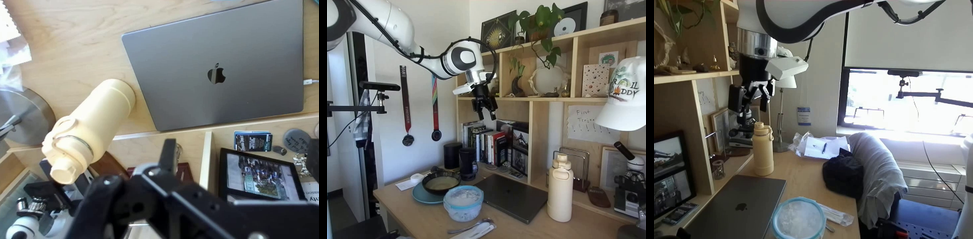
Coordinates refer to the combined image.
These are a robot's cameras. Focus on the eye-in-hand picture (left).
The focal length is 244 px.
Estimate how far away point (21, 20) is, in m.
0.500
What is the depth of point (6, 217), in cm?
66.0
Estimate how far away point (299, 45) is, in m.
0.475
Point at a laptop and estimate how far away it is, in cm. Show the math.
Pixel: (186, 72)
Edges: (137, 80), (303, 53)
Apparent size = sqrt((303 - 137)^2 + (80 - 53)^2) = 168 px
Real size: about 35.1 cm
Depth = focal length * real size / apparent size = 244 * 35.1 / 168 = 51.0 cm
